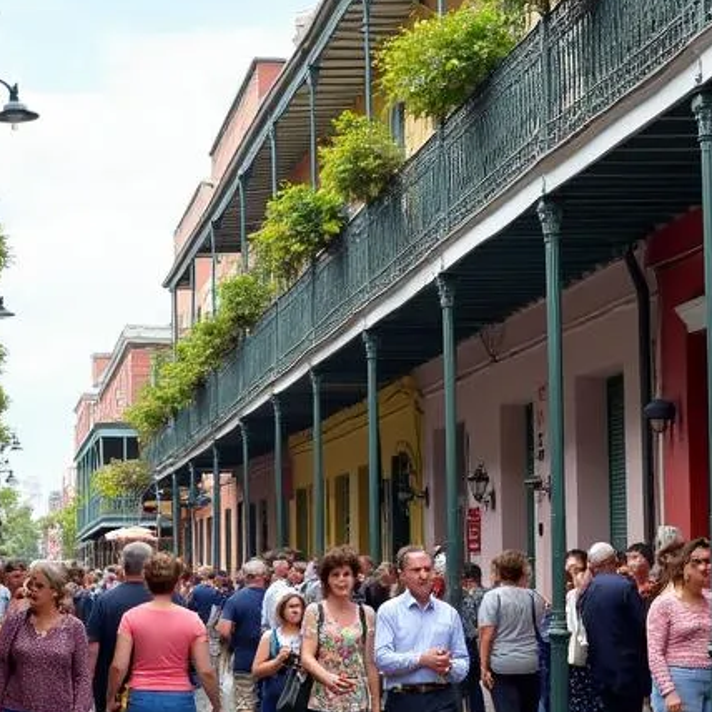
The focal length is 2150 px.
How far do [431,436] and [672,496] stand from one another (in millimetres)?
10214

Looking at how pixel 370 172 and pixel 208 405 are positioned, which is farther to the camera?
pixel 208 405

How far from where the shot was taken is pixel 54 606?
11.6m

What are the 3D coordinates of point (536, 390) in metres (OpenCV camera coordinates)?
(1.93, 0.37, 23.10)

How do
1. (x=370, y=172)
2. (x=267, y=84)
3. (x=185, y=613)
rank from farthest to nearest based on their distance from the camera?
(x=267, y=84) → (x=370, y=172) → (x=185, y=613)

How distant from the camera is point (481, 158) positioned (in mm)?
17911

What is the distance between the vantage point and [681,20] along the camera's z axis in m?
13.0

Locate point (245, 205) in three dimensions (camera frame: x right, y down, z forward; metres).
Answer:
(-1.84, -2.50, 35.79)

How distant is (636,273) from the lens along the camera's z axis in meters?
18.9

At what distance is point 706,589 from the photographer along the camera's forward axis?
1210cm

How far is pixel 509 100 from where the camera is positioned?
17.1 meters

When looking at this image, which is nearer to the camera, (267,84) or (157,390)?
(157,390)

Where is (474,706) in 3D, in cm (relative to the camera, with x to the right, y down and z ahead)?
(107, 315, 1940)

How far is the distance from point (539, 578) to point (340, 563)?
1153 centimetres

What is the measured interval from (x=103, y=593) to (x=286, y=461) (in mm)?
28297

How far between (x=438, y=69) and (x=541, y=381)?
18.1 ft

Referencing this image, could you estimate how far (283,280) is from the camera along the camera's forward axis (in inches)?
1189

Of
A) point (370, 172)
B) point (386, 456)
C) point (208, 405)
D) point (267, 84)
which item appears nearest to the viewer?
point (370, 172)

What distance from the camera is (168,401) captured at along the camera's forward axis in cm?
4588

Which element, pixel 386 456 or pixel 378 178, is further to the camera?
pixel 386 456

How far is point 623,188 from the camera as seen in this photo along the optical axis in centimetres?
1614

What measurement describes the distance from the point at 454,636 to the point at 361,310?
11.5 metres

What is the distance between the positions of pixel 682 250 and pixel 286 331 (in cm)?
1210
